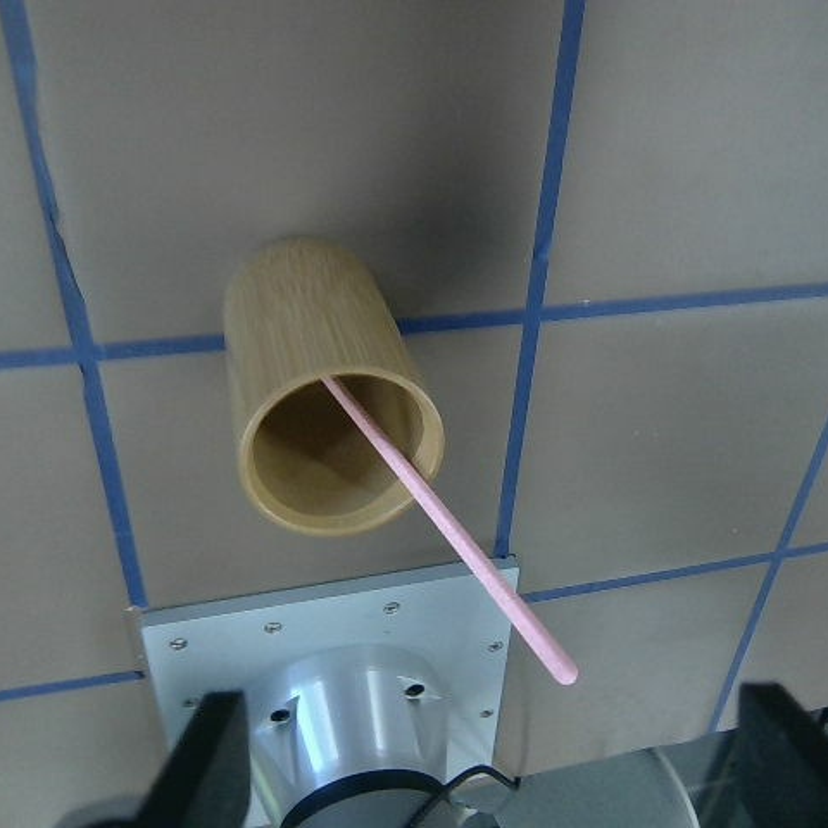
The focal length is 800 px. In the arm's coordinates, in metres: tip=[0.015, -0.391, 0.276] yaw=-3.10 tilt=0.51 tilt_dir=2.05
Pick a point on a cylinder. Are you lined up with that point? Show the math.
Cylinder: pixel (307, 314)
Spot straight below the gripper: (335, 293)
Gap right in the image ≈ -0.013 m
Gap up in the image ≈ -0.003 m
Image right, in the arm's axes = (cos(yaw), sin(yaw)) = (cos(-3.10), sin(-3.10)) = (-0.999, -0.042)
Image up, in the arm's axes = (-sin(yaw), cos(yaw)) = (0.042, -0.999)
Move = gap right * image right + gap up * image up = -0.013 * (-0.999, -0.042) + (-0.003) * (0.042, -0.999) = (0.013, 0.004) m
Target = tip + move = (0.015, -0.391) + (0.013, 0.004) = (0.028, -0.387) m
Length of the move = sqrt(0.013^2 + 0.004^2) = 0.014 m
Lined up (within 0.02 m)? 0.014 < 0.02, so yes
